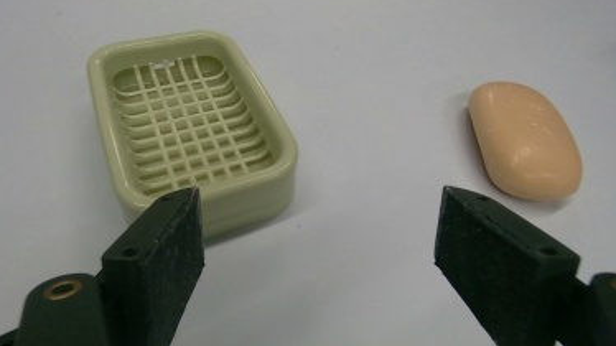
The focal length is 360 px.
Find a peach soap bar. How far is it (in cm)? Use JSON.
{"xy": [526, 140], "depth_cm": 20.3}
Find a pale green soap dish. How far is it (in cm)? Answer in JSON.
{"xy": [190, 132], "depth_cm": 19.1}
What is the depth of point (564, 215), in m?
0.20
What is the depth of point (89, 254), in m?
0.16
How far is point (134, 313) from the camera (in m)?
0.07
